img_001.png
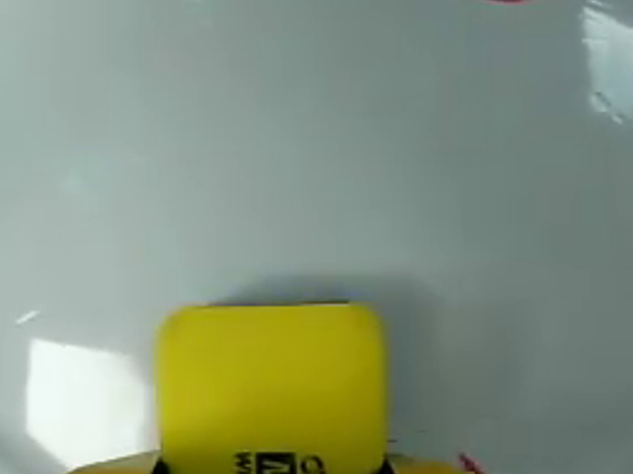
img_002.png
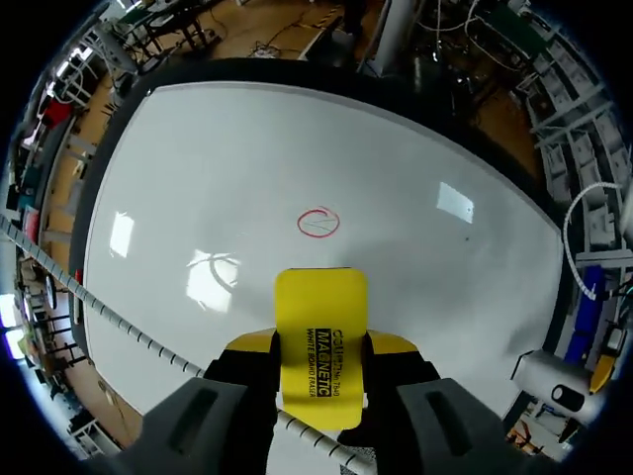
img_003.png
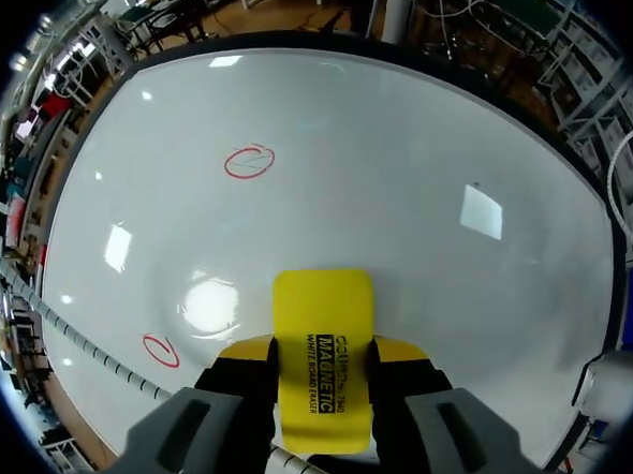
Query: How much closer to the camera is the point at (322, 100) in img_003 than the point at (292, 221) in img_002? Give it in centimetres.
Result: 3.4 centimeters
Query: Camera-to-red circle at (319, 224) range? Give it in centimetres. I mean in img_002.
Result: ~19.7 centimeters
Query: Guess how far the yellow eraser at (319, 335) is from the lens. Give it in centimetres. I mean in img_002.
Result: ~9.5 centimeters
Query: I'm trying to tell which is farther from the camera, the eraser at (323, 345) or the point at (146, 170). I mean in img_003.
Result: the point at (146, 170)
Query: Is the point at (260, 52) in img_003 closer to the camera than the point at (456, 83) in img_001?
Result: no
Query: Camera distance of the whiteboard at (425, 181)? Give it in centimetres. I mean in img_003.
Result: ~14.0 centimeters
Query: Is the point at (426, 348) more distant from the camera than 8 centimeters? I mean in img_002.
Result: yes
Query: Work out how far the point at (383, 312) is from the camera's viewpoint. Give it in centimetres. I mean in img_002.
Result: ~19.3 centimeters
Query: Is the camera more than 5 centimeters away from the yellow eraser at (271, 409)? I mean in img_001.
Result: yes
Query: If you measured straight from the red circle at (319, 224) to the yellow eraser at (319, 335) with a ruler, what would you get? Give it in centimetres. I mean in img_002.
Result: ~12.0 centimeters
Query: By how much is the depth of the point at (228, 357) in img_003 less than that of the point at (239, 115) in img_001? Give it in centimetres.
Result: 6.4 centimeters
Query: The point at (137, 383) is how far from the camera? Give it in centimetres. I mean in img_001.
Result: ~12.9 centimeters
